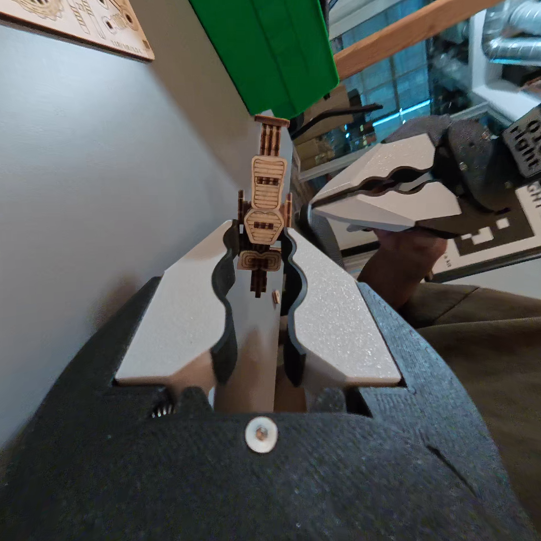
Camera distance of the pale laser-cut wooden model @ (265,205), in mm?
122 mm.
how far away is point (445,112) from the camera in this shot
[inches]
166.8 in.
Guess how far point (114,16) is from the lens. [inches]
5.1 in.
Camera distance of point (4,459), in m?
0.069 m.
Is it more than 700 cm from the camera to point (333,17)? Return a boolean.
False
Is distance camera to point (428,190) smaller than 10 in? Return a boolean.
True
